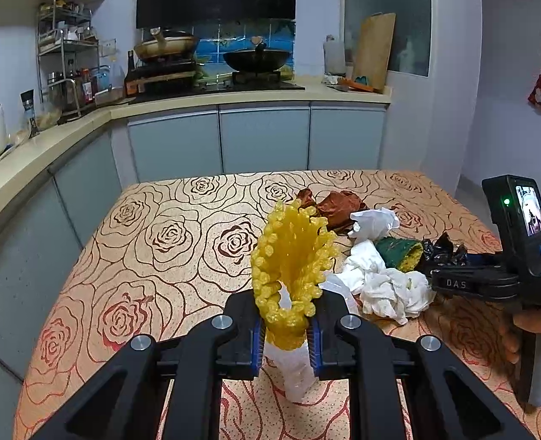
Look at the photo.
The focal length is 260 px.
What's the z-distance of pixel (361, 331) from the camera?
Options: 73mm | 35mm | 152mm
73mm
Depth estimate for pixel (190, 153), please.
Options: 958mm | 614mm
958mm
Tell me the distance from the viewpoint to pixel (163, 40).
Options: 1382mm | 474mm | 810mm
810mm
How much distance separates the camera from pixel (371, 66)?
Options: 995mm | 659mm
995mm
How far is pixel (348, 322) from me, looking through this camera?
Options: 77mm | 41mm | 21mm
77mm
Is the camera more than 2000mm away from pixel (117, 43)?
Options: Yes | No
No
